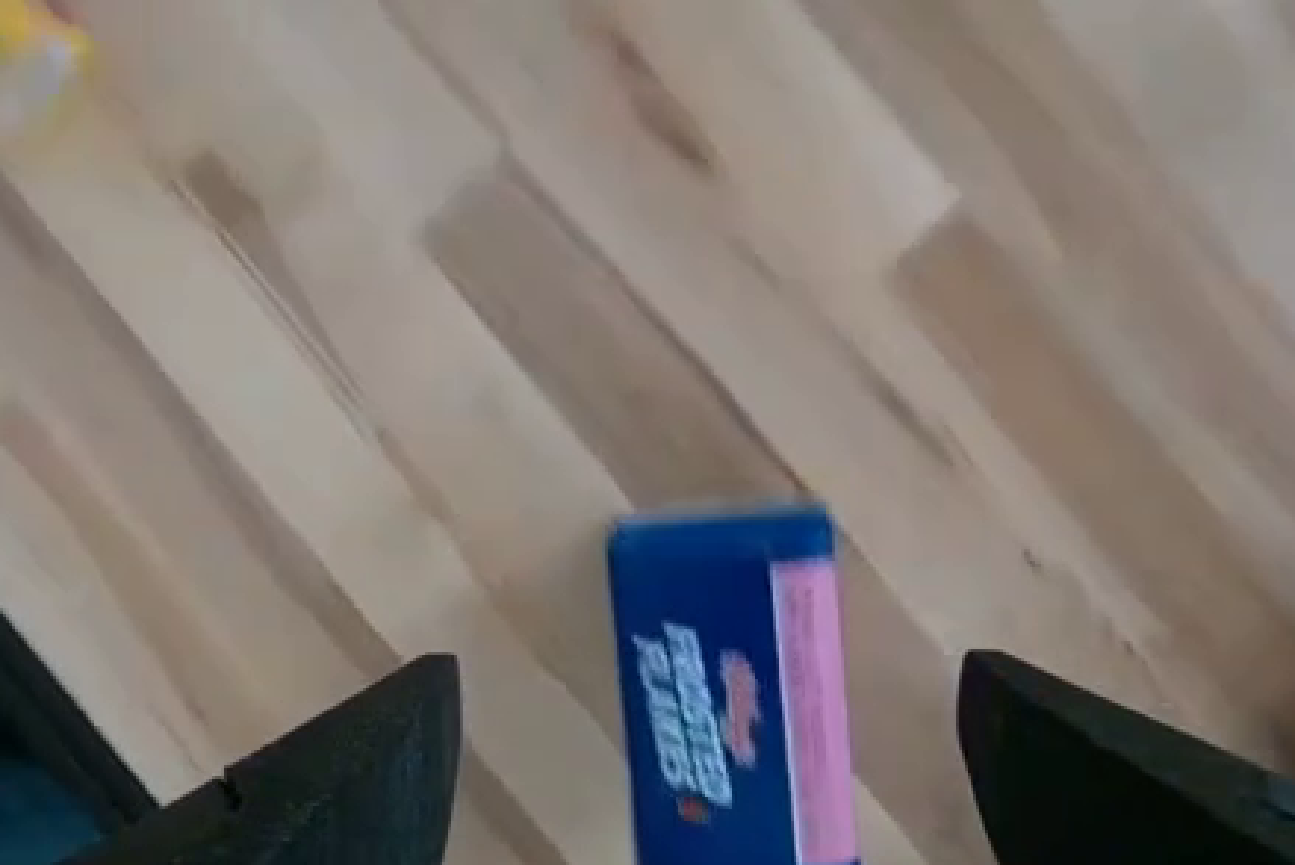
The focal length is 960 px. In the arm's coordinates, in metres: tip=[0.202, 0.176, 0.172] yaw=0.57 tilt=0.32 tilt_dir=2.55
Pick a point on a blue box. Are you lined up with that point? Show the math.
Blue box: pixel (741, 704)
Spot straight below the gripper: (738, 610)
Offset right in the image ≈ 0.001 m
Offset up in the image ≈ -0.017 m
Image right, in the arm's axes = (cos(yaw), sin(yaw)) = (cos(0.57), sin(0.57)) = (0.842, 0.540)
Image up, in the arm's axes = (-sin(yaw), cos(yaw)) = (-0.540, 0.842)
Move = offset right × image right + offset up × image up = 0.001 × (0.842, 0.540) + (-0.017) × (-0.540, 0.842) = (0.010, -0.014) m
Goal = tip + move = (0.202, 0.176) + (0.010, -0.014) = (0.212, 0.162) m
Length of the move = √(0.010² + (-0.014)²) = 0.017 m
Lined up (within 0.02 m)? 0.017 < 0.02, so yes
